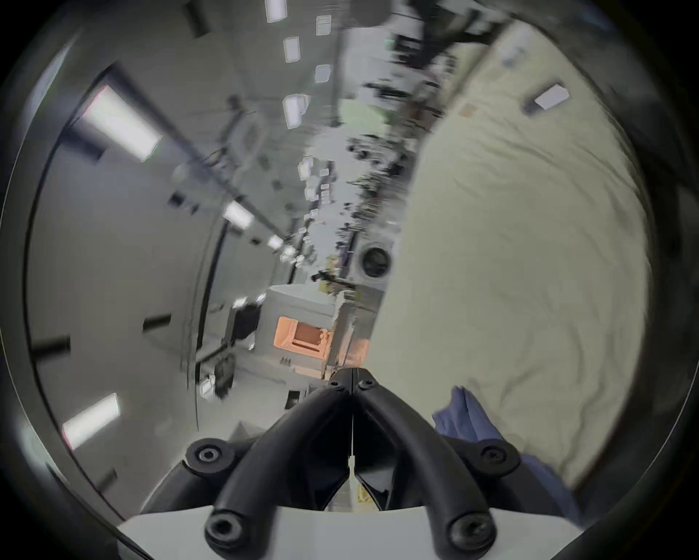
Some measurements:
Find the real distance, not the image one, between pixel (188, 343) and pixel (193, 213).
14.3 feet

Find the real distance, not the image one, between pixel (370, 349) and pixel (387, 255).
5.0 feet

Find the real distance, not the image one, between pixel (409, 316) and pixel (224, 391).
23.2 feet

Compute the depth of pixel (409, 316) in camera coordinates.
2.5 feet

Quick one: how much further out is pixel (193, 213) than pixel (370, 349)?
11.6 feet

